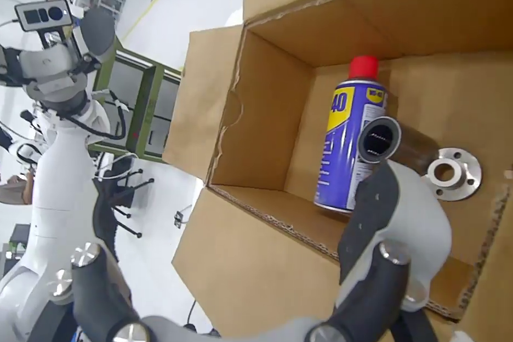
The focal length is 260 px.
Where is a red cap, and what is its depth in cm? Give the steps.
Position in the image: (363, 65)
Opposite edges: (349, 67), (378, 67)
Apparent size = 378 - 349 = 29 px
Actual size ≈ 3.6 cm
Depth = focal length · actual size / apparent size = 260 · 3.6 / 29 = 32.3 cm
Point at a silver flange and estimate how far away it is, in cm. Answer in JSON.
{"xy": [449, 172], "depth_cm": 27.2}
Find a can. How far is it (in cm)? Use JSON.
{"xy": [345, 142], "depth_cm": 31.1}
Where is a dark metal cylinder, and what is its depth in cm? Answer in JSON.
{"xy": [383, 140], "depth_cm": 28.2}
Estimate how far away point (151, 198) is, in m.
2.47
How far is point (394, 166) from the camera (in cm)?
9.1
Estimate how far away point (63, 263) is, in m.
0.08
